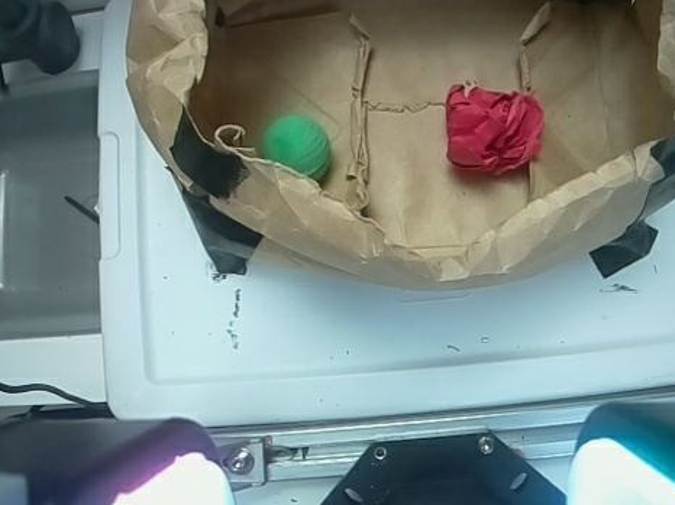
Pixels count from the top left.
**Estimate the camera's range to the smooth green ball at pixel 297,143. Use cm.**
approximately 28.2 centimeters

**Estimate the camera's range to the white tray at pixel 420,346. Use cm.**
approximately 28.7 centimeters

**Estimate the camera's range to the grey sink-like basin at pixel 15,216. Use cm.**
approximately 31.3 centimeters

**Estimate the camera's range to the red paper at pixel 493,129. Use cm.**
approximately 26.5 centimeters

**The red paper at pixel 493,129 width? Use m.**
approximately 0.058 meters

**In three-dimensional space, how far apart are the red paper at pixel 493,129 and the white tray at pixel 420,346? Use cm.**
approximately 13.2 centimeters

